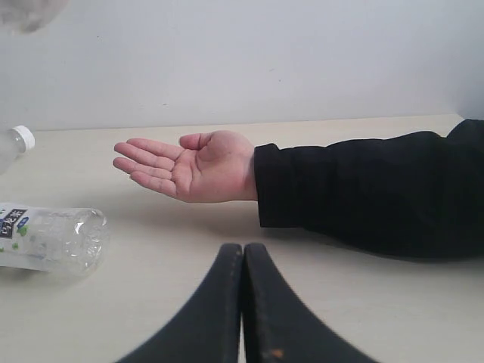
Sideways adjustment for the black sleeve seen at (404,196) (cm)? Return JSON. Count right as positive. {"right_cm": 14.4}
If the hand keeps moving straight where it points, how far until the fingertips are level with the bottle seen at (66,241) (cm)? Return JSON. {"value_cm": 20.1}
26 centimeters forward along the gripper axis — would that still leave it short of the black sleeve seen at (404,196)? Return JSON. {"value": false}
